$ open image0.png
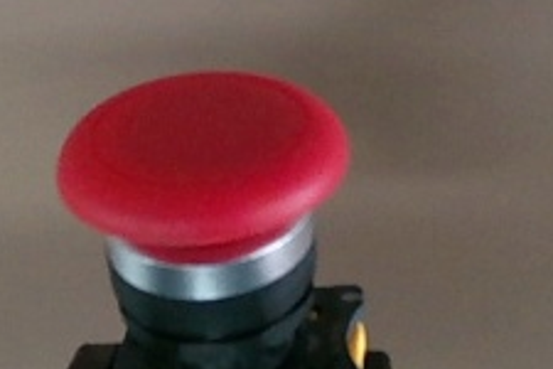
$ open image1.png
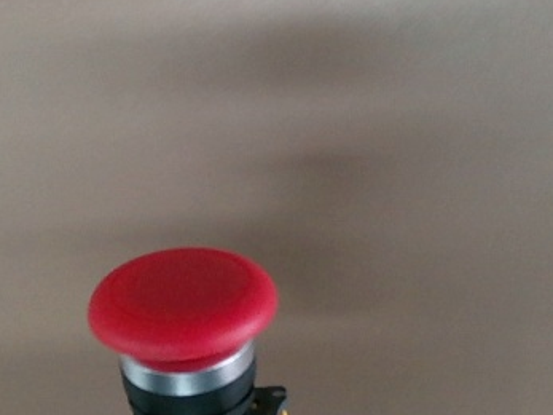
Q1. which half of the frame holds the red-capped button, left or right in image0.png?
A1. left

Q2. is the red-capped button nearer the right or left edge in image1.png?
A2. left

